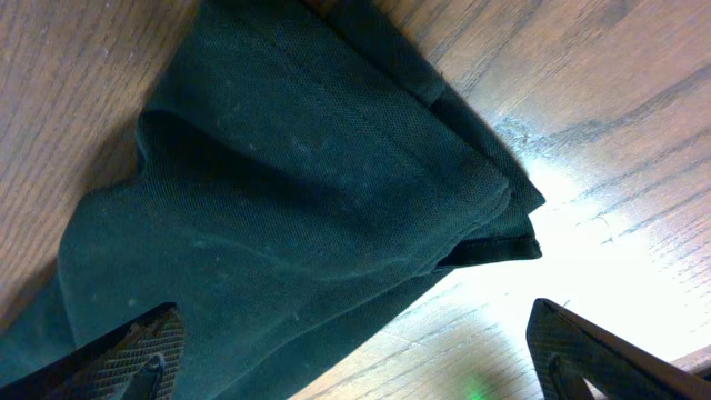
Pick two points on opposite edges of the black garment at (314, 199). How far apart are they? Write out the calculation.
True size: about 19.1 cm
Endpoints: (82, 199), (542, 199)
Size in pixels = 542 - 82 = 460 px
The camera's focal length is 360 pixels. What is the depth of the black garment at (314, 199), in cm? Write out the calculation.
Distance from the camera = focal length * true size / size in pixels = 360 * 19.1 / 460 = 14.9 cm
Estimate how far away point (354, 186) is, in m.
0.14
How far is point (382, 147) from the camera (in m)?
0.13
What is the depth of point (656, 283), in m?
0.17
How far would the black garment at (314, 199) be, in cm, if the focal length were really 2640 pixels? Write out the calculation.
Distance from the camera = focal length * true size / size in pixels = 2640 * 19.1 / 460 = 109.6 cm
